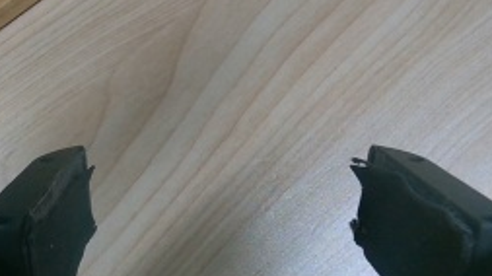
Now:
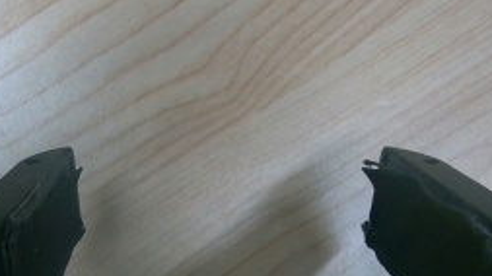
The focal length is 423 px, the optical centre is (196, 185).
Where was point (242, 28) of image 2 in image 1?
[117, 267]
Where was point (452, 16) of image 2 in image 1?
[282, 227]
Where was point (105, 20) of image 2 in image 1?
out of view
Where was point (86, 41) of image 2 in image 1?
out of view
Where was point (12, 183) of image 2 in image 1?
on the gripper
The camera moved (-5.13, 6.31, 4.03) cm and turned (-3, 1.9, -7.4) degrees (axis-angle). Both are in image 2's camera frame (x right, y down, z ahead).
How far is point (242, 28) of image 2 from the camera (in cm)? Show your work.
Match in image 1: (117, 267)
Lens distortion: small
Without the rotation = (117, 267) rotated by (3, -1.9, 7.4) degrees = (95, 233)
Shift in y = 233 - 28 = 205 px
Pixels from centre = 233 - 185 = 48 px
Depth = (focal length * move down - pixels from centre * move ahead) / shift = (423 * 6.31 - 48 * 4.03) / 205 = (2669.13 - 193.44) / 205 = 2475.69 / 205 = 12.1 cm
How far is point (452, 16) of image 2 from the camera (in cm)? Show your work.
Match in image 1: (282, 227)
Lens distortion: small
Without the rotation = (282, 227) rotated by (3, -1.9, 7.4) degrees = (263, 214)
Shift in y = 214 - 16 = 198 px
Pixels from centre = 214 - 185 = 29 px
Depth = (focal length * move down - pixels from centre * move ahead) / shift = (423 * 6.31 - 29 * 4.03) / 198 = (2669.13 - 116.87) / 198 = 2552.26 / 198 = 12.9 cm
